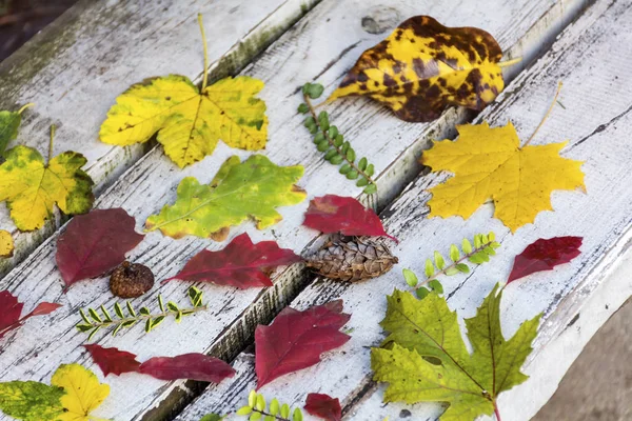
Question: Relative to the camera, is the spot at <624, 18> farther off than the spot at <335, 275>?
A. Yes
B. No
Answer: A

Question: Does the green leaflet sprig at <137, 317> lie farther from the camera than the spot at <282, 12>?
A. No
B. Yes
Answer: A

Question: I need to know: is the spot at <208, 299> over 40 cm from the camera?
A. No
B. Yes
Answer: B

